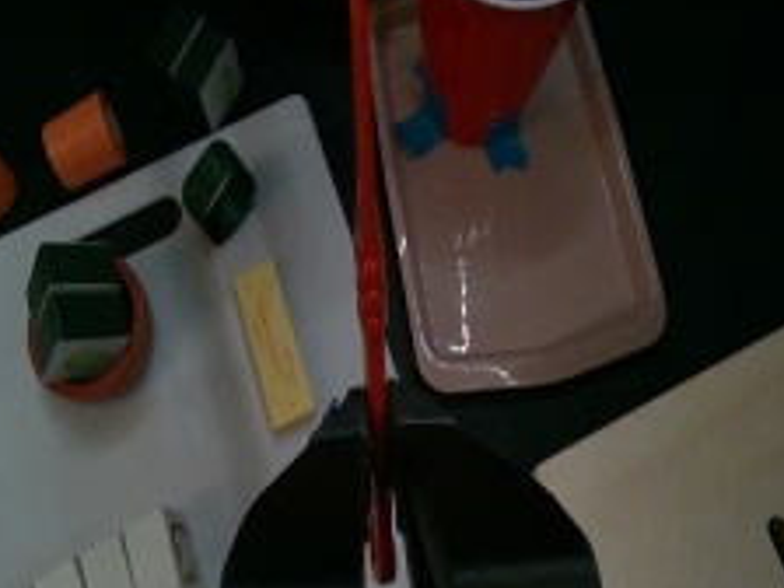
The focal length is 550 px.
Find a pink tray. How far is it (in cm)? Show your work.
Position in the image: (547, 274)
Edge pixels: (388, 200), (623, 159)
Size in pixels = sqrt((623 - 388)^2 + (200 - 159)^2) = 239 px
Physical size ≈ 14.6 cm
Depth = focal length * physical size / size in pixels = 550 * 14.6 / 239 = 33.6 cm
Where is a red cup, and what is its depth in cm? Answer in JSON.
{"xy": [484, 54], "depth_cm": 28.0}
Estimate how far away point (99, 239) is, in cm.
35.5
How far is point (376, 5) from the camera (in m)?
0.38
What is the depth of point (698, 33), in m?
0.37
